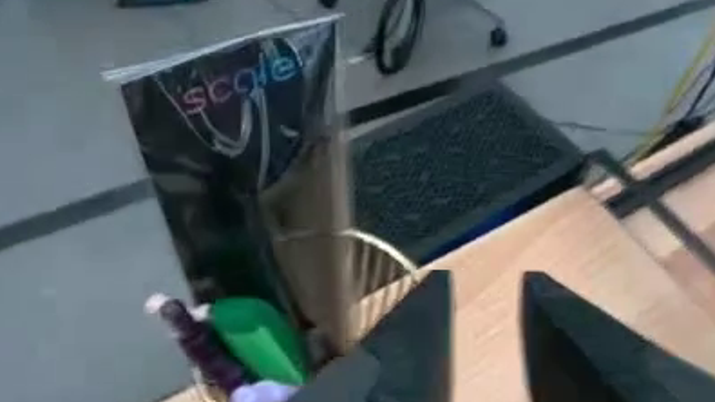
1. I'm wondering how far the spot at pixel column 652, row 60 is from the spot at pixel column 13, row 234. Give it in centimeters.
approx. 204.5 centimeters
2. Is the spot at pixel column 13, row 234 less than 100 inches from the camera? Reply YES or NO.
YES
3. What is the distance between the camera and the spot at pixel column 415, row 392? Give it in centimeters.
approx. 6.2 centimeters
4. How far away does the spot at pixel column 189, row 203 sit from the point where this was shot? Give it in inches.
approx. 6.4 inches
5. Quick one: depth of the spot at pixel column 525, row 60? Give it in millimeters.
approx. 1985 millimeters
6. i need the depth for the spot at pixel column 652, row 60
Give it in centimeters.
approx. 202.3 centimeters
